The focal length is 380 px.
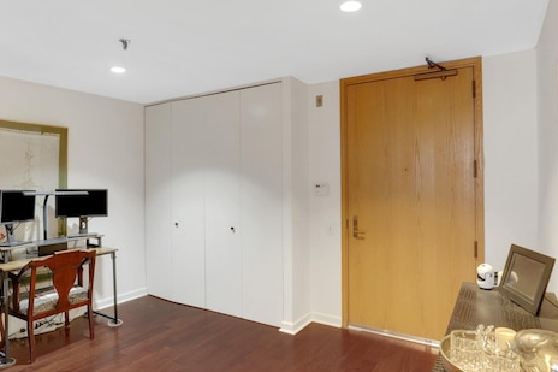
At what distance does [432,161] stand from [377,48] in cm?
106

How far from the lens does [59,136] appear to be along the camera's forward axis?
12.0 ft

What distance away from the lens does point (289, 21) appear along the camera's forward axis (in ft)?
7.56

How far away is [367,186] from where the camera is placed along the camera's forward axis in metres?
3.49

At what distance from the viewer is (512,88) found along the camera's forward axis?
9.59 feet

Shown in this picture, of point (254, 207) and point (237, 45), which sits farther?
point (254, 207)

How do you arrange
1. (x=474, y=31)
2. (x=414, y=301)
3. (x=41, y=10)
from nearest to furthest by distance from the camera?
(x=41, y=10), (x=474, y=31), (x=414, y=301)

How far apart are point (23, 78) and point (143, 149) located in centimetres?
149

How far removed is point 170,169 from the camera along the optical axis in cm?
432

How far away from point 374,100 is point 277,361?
7.75ft

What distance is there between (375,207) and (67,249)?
2.91 meters

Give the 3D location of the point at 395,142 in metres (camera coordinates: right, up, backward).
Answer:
(1.01, 0.38, -3.36)

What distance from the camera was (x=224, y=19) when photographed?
7.41ft

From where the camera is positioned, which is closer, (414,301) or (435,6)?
(435,6)

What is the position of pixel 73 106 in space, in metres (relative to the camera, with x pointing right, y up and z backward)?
(-2.13, 0.82, -3.83)

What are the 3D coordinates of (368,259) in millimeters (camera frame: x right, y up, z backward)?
(814, -672, -3507)

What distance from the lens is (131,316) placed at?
3.90m

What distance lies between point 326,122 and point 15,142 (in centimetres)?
290

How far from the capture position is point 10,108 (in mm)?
3331

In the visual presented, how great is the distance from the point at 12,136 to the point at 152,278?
2.18m

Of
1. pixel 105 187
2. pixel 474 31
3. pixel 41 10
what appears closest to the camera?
pixel 41 10

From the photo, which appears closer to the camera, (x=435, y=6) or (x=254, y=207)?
(x=435, y=6)

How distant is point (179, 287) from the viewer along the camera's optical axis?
4295 mm
